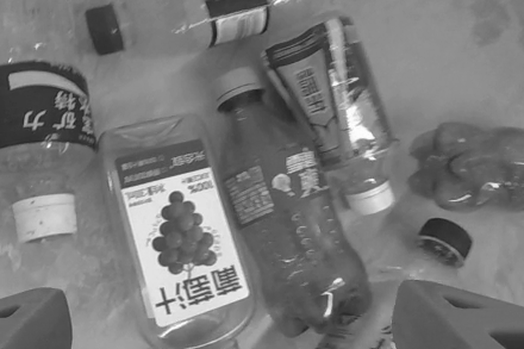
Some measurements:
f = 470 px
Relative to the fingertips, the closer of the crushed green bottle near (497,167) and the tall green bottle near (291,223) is the tall green bottle.
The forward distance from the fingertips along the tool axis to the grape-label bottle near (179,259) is 13cm.
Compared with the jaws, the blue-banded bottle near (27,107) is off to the left.
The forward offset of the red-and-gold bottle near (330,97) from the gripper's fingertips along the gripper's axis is 20cm.
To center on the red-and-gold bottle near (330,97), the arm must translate right.
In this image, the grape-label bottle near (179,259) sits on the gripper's left.
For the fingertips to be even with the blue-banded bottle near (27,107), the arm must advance 14cm.
